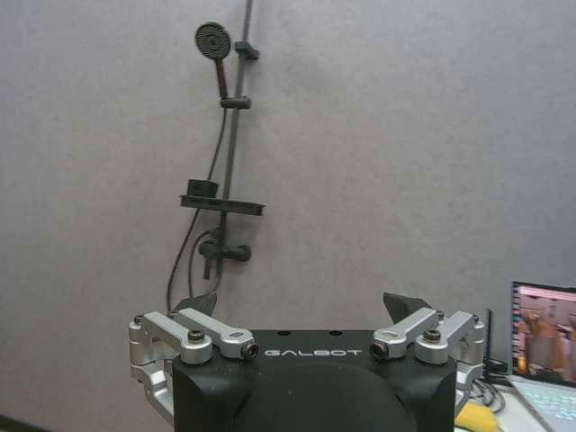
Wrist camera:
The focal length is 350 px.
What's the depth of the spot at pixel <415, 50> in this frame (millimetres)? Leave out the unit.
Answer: 1145
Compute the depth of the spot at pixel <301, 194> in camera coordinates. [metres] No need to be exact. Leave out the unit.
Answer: 1.24
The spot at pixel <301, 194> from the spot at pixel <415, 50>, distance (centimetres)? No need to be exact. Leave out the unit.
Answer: 60
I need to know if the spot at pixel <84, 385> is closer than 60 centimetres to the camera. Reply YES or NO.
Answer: NO.
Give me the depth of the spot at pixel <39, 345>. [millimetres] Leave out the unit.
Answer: 1550
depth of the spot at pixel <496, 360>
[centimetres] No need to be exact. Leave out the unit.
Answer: 103
